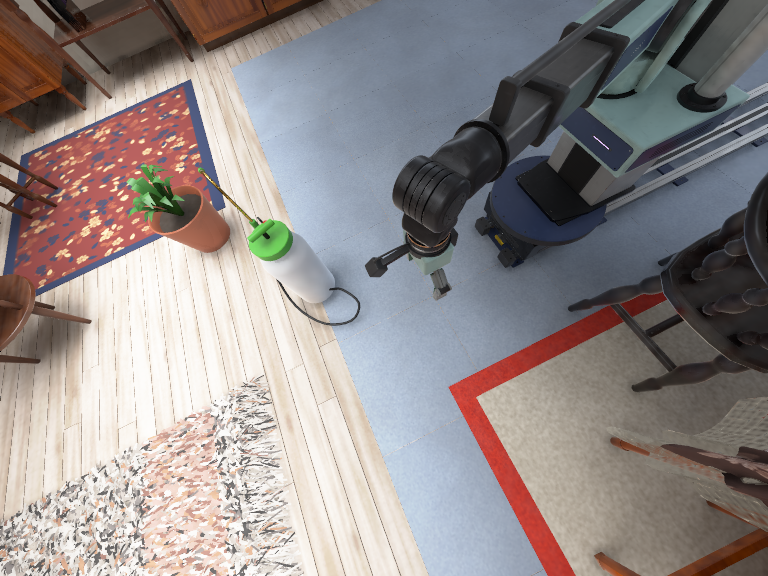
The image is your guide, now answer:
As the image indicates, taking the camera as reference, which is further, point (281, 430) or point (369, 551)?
point (281, 430)

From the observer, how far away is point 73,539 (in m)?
1.118

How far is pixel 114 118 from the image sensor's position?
219.3cm

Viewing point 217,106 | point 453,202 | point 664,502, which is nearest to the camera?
point 453,202

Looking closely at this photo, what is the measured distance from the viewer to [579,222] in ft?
3.440

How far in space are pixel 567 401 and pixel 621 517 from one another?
368 millimetres

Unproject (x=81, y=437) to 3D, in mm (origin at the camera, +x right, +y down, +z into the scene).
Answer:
(-1430, 707, 1275)

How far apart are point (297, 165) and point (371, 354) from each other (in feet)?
4.204

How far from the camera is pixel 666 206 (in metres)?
1.268

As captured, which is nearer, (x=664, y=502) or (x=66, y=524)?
(x=664, y=502)

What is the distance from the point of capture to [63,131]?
2.238 m

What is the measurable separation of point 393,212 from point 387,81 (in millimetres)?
1098

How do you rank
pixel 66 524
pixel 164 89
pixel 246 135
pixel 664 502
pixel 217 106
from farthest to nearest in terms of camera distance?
1. pixel 164 89
2. pixel 217 106
3. pixel 246 135
4. pixel 66 524
5. pixel 664 502

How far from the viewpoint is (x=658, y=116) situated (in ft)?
2.003

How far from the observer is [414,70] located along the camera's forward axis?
1.877 m

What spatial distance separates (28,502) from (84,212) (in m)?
1.663

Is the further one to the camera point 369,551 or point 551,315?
point 551,315

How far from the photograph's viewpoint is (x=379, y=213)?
1.487 meters

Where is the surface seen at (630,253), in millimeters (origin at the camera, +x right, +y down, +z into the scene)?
(1109, -155, 1214)

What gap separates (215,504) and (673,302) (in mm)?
1714

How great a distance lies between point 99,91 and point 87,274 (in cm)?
195.5

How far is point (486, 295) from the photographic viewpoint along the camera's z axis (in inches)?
48.76

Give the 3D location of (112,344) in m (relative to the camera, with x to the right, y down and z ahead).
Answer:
(-1.442, 0.300, 1.433)
